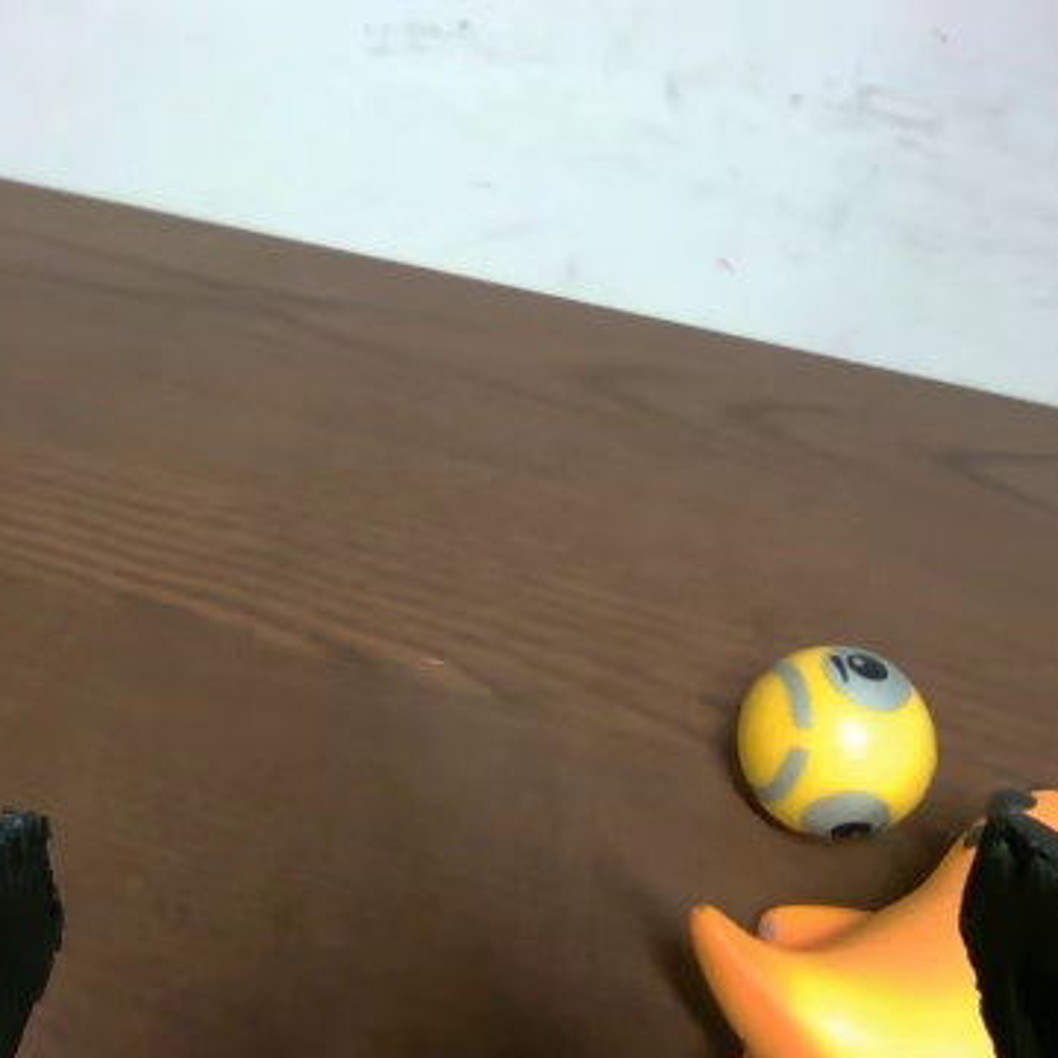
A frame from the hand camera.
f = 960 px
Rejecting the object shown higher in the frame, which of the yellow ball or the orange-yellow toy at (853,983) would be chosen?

The orange-yellow toy.

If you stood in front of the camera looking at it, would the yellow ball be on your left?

Yes.

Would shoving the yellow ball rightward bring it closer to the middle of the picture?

No.

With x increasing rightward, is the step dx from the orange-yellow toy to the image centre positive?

No.

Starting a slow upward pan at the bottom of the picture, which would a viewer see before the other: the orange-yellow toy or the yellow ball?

The orange-yellow toy.

